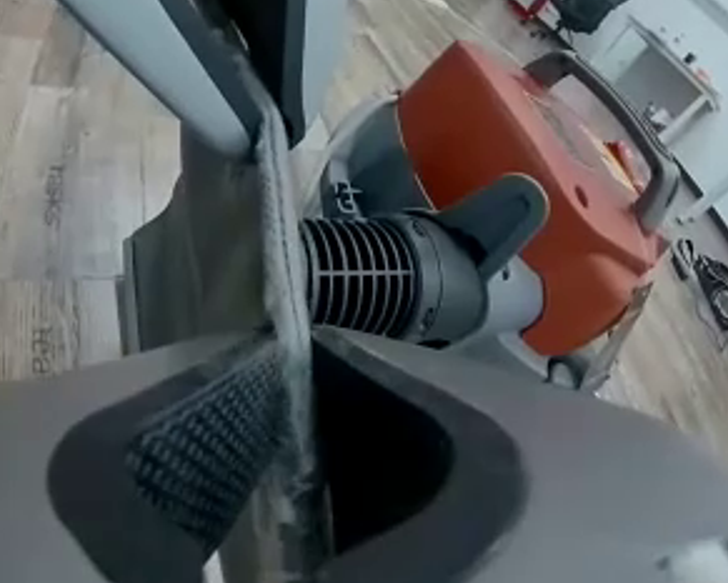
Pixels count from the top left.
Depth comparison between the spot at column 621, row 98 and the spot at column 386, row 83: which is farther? spot at column 386, row 83
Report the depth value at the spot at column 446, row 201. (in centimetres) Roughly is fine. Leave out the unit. 20
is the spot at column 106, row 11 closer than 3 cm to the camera No
